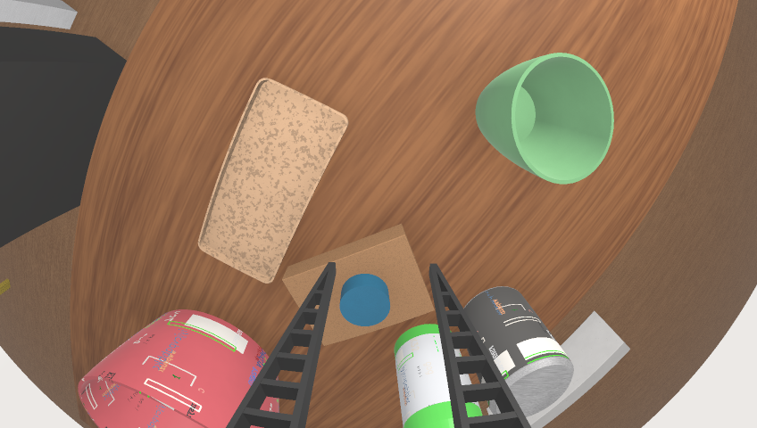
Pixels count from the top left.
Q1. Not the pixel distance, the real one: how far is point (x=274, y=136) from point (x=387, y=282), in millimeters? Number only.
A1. 147

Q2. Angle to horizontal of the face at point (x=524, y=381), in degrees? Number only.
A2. 1

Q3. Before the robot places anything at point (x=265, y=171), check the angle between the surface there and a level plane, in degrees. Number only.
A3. 0

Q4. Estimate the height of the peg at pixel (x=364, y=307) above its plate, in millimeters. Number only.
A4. 19

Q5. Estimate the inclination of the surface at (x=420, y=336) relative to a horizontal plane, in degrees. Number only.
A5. 89

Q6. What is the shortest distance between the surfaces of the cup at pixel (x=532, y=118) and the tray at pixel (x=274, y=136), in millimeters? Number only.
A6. 96

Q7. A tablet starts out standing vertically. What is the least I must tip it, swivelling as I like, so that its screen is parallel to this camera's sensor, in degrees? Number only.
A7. 71

